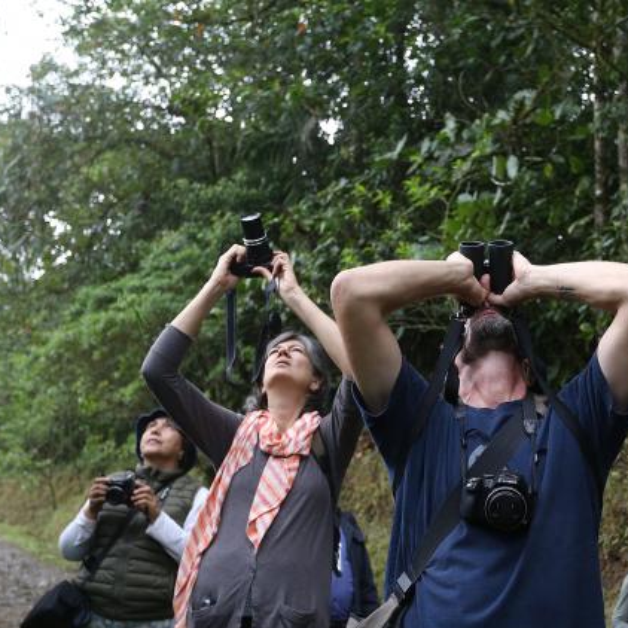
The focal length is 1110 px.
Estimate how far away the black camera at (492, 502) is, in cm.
273.4
